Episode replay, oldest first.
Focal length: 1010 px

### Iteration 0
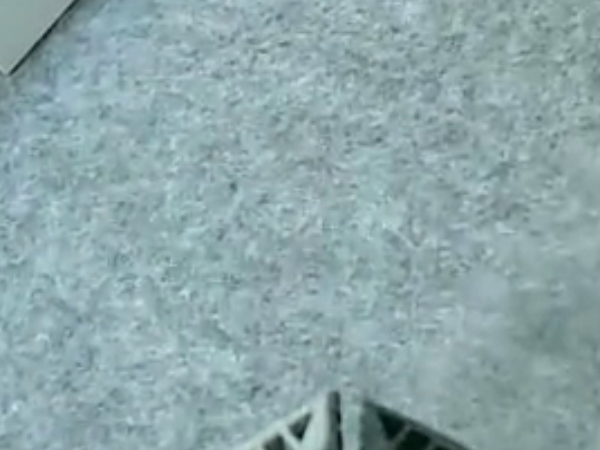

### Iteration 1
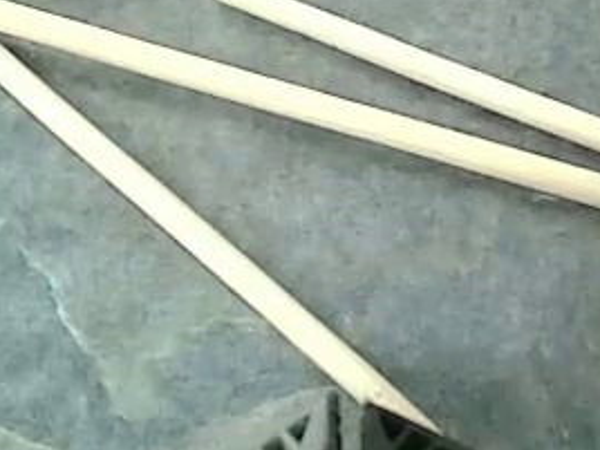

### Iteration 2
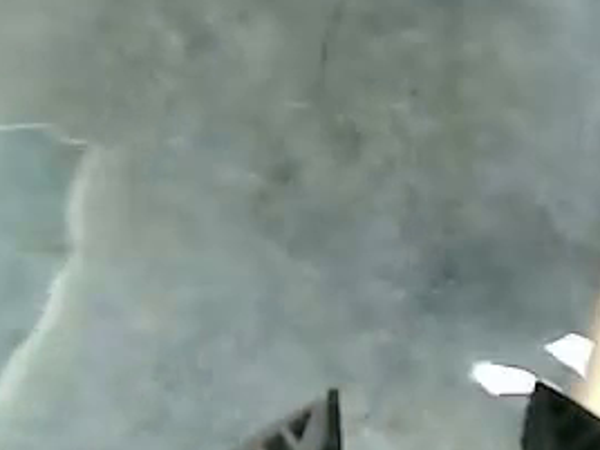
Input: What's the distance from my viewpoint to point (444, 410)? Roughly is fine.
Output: 6 inches.
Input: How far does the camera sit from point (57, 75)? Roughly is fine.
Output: 6 inches.
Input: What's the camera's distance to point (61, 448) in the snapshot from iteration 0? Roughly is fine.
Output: 8 inches.
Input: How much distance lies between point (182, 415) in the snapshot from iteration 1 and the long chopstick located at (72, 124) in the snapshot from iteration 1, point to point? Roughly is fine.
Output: 2 inches.
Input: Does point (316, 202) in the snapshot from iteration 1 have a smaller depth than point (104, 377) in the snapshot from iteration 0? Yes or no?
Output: Yes.
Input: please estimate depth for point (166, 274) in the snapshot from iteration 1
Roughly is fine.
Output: 7 inches.
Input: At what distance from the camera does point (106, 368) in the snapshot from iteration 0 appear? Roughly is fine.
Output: 9 inches.
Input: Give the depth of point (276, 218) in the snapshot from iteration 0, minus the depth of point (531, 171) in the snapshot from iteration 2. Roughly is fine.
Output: 3 inches.
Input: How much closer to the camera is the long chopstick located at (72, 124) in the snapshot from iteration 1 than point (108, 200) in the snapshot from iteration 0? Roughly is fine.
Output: 2 inches.
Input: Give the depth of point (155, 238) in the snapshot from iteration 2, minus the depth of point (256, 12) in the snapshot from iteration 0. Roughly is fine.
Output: -4 inches.
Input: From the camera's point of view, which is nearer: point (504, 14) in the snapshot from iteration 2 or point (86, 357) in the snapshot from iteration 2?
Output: Point (504, 14) in the snapshot from iteration 2.
